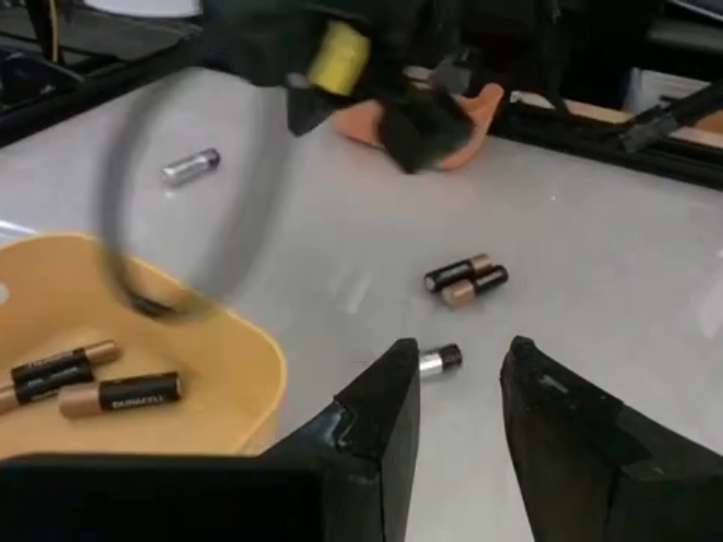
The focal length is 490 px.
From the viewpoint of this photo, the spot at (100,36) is 2935 millimetres away.
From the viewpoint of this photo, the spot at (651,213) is 414 millimetres away.
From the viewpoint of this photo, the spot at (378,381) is 80 millimetres away.
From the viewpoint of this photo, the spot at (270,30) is 189 millimetres away.
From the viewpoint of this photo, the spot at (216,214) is 365 millimetres away.
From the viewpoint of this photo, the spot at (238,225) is 357 millimetres away.
